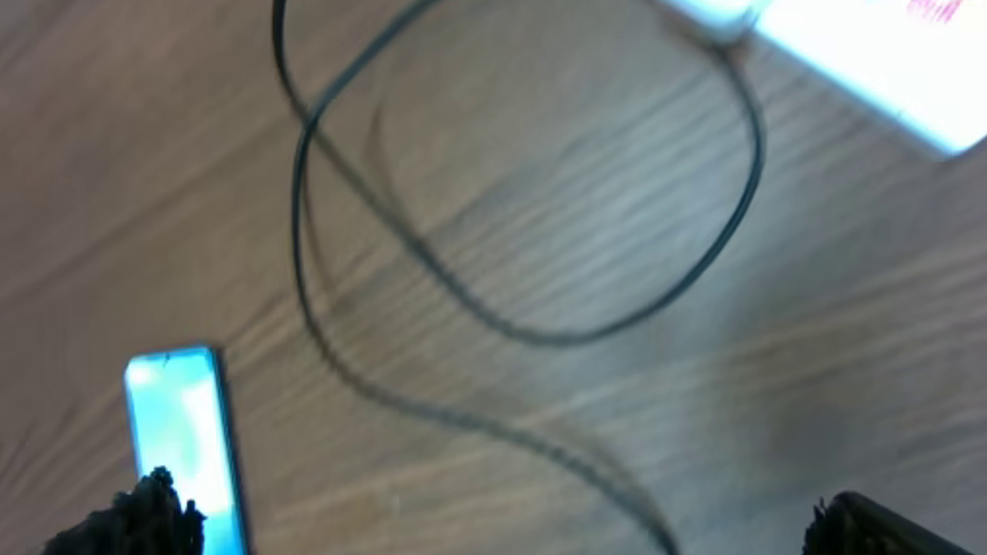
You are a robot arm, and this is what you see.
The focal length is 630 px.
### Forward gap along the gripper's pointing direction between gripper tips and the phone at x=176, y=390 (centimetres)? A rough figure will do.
26 centimetres ahead.

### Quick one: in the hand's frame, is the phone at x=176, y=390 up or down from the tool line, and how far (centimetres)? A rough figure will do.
Move the gripper 15 centimetres down.

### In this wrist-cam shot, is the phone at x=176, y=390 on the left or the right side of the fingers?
Confirmed: left.

